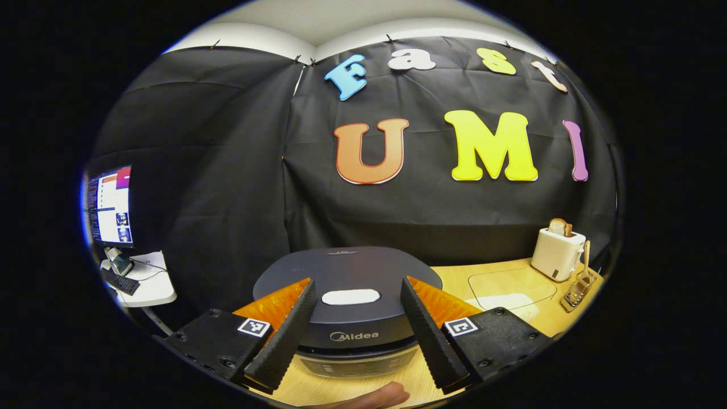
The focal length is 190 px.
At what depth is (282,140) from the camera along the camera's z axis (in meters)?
0.739

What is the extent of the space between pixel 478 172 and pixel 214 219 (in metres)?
0.967

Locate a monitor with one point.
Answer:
[107, 204]

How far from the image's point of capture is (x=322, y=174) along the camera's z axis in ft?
2.251

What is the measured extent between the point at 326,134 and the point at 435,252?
68.4cm

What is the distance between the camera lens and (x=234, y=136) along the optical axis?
0.565 meters

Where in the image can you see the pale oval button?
(351, 296)

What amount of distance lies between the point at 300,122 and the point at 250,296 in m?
0.948

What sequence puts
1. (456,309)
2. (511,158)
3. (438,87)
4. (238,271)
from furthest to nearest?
1. (238,271)
2. (438,87)
3. (511,158)
4. (456,309)

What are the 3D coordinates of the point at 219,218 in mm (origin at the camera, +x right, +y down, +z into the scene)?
(-559, 56, 539)

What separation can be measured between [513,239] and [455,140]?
440mm

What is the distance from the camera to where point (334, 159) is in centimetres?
68.3

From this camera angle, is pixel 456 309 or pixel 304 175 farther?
pixel 304 175

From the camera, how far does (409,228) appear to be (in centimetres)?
57.5

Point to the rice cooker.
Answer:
(346, 270)

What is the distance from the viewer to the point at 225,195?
559mm

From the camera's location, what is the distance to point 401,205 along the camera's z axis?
1.914 ft

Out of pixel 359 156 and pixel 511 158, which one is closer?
pixel 511 158

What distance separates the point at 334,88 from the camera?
0.716 meters

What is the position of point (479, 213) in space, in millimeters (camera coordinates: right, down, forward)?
(375, 27, 490)
